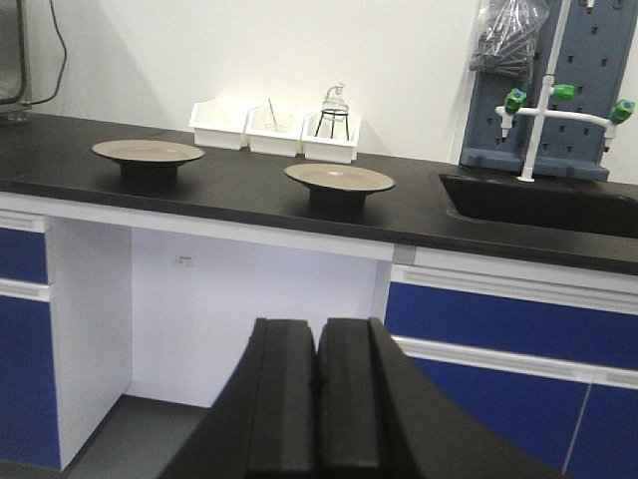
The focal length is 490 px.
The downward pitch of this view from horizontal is 21 degrees.
